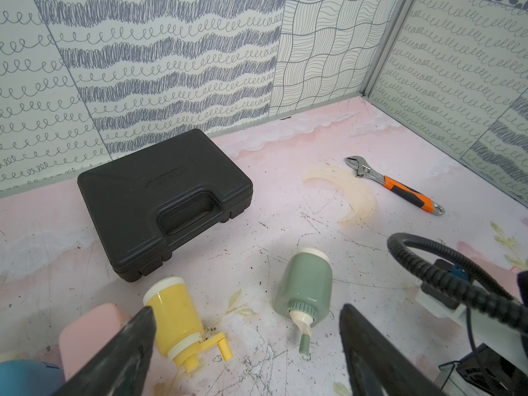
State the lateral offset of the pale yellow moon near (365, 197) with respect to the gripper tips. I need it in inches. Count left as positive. -9.5
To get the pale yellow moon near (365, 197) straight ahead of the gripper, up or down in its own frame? down
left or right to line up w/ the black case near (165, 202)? left
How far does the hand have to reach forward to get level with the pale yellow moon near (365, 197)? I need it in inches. 13.3
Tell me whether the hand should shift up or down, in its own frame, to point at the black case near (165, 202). down
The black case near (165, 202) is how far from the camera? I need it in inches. 13.2
